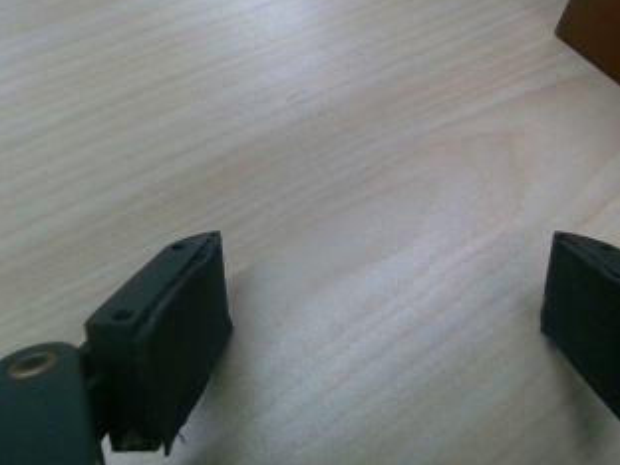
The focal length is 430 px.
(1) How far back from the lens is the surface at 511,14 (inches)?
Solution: approx. 6.1 in
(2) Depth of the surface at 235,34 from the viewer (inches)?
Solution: approx. 6.2 in
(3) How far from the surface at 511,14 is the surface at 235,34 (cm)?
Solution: approx. 10.2 cm
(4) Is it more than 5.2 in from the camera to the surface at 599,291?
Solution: no
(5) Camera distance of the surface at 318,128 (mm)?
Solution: approx. 135 mm
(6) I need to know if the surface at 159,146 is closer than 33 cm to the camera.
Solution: yes
